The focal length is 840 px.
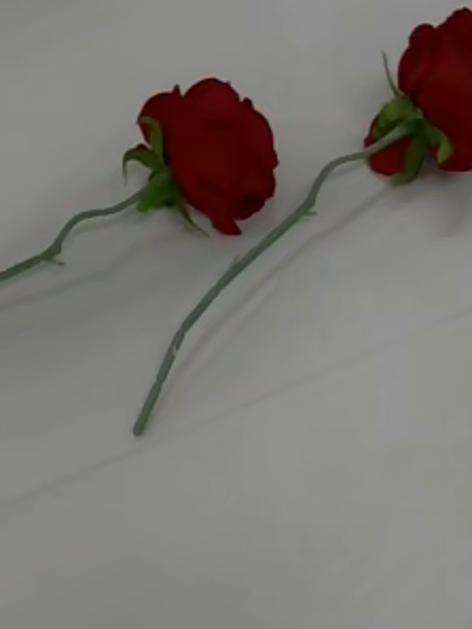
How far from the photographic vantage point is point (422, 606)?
0.384 metres

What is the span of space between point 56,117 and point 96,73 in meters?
0.045

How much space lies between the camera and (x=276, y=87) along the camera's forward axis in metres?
0.574

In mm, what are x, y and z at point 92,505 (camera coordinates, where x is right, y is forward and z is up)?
(-78, 443, -104)

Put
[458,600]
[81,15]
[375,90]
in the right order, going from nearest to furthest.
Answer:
[458,600]
[375,90]
[81,15]

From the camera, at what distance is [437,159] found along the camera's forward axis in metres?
0.481

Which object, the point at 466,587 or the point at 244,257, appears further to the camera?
the point at 244,257

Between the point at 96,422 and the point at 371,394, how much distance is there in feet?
0.506

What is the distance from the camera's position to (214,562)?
1.359 feet

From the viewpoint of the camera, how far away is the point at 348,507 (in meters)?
0.417

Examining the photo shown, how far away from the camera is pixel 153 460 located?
0.450m

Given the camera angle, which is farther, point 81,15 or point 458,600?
point 81,15

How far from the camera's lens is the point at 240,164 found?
492 mm

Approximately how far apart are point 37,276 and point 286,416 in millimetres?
190

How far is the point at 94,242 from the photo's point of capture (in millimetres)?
536

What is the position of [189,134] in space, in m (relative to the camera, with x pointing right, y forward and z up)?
(-0.026, 0.486, 0.101)

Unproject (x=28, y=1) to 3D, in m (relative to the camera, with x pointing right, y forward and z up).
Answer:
(-0.160, 0.669, 0.240)

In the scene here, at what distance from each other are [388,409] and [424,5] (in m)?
0.301

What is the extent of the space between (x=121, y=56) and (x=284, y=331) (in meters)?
0.264

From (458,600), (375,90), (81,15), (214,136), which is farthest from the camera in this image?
(81,15)

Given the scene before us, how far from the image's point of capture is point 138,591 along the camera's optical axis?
16.25 inches

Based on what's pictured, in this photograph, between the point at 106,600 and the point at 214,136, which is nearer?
the point at 106,600

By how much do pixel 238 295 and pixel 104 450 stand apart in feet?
0.391
